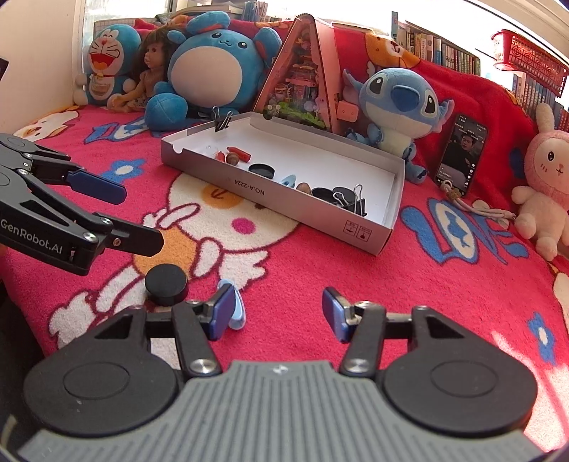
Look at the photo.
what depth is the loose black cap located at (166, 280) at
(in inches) 7.0 in
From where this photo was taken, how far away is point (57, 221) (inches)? 3.6 in
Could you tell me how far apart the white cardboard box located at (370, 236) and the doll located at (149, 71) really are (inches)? 23.7 in
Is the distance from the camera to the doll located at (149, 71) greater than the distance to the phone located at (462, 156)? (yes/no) yes
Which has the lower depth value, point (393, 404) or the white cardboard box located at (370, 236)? point (393, 404)
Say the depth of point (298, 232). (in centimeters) 26.4 cm
